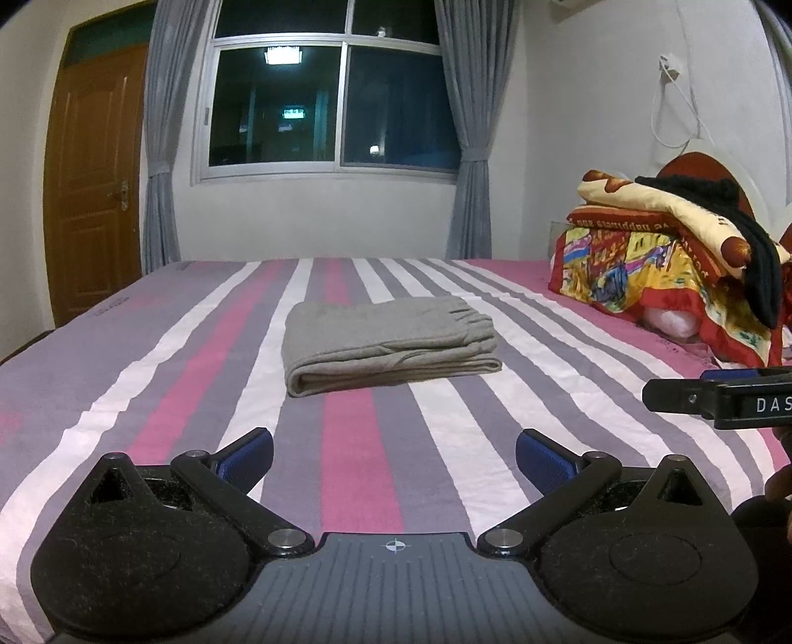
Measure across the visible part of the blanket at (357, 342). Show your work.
Physical size ≈ 29.1 cm
Endpoints: (282, 352), (493, 325)
Apparent size = √((493 - 282)² + (352 - 325)²) = 213 px
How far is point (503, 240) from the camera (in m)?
2.191
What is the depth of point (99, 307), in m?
0.698
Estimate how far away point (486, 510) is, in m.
0.258
